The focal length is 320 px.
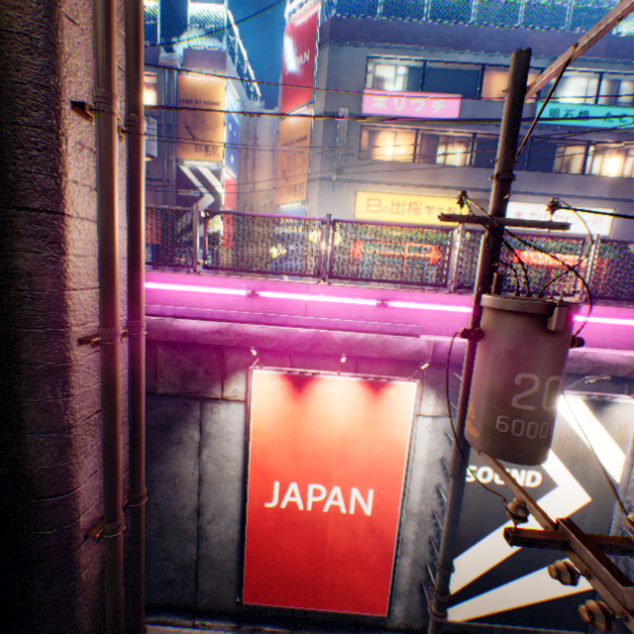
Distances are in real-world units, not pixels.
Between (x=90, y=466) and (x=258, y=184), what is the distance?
20805mm

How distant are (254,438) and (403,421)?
2464mm

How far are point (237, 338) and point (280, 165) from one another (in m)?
14.8

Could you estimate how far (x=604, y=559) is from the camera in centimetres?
220

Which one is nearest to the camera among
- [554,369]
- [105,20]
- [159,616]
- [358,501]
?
[554,369]

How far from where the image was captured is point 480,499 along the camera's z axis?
5.29 metres

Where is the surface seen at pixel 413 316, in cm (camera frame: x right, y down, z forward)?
(179, -1, 589)

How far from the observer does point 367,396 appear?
16.7ft

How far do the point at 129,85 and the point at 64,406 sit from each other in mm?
3862

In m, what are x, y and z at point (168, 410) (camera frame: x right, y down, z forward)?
(-2.77, 1.75, 5.93)

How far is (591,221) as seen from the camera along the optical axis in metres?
15.7

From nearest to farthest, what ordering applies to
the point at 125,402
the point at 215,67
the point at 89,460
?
the point at 89,460
the point at 125,402
the point at 215,67

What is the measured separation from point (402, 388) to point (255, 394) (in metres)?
2.37

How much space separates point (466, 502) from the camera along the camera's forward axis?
5.30 meters

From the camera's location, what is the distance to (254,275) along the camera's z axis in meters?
20.9

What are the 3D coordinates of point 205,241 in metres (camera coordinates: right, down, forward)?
(-2.21, -1.50, 6.27)

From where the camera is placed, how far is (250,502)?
540cm

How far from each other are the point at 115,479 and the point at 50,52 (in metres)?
4.73

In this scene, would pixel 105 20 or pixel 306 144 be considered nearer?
pixel 105 20

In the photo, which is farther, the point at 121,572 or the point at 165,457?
the point at 165,457

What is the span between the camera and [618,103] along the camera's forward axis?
15398 mm

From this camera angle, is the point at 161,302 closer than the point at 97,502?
No

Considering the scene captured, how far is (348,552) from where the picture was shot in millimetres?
5492
